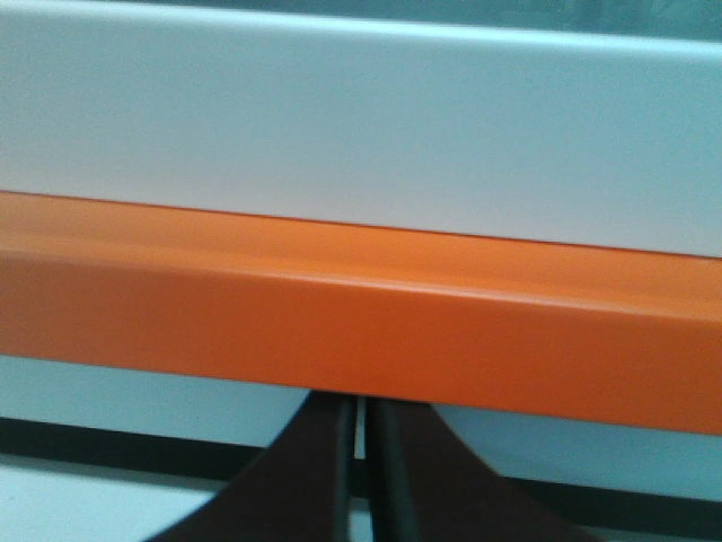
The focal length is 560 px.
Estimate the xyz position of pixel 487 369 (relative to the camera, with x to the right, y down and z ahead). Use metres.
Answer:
(0.020, 0.019, 0.090)

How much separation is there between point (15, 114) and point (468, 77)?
8.0 cm

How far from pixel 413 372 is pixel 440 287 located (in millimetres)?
15

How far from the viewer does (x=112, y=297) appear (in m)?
0.09

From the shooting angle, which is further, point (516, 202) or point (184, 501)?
point (184, 501)

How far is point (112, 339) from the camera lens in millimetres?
96

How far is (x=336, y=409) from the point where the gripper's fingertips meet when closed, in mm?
30

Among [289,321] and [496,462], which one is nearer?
[289,321]

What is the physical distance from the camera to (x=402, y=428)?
0.09m

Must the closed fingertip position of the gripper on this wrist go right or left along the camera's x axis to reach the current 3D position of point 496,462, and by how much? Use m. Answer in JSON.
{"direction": "right", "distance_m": 0.030}

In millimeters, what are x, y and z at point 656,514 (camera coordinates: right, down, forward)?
(67, 59, 128)

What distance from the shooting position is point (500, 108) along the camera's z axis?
0.293ft

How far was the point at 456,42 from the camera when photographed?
0.281 ft

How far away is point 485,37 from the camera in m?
0.09

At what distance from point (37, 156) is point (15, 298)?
0.03m

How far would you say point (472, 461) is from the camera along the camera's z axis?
7.8 centimetres

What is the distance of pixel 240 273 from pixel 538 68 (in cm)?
5.6

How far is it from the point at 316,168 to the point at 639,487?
99 mm

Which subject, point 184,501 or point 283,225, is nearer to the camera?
point 283,225

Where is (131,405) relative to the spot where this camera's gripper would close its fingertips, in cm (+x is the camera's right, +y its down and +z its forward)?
(-5.4, 0.6, 1.1)

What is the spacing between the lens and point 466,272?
9.1cm

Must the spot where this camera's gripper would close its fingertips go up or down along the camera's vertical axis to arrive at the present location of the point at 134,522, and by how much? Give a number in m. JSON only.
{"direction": "down", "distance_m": 0.032}

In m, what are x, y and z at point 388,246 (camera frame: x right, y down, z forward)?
(0.005, -0.001, 0.096)

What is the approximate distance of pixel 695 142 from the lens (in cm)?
8.8

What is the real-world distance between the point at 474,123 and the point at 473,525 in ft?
0.19
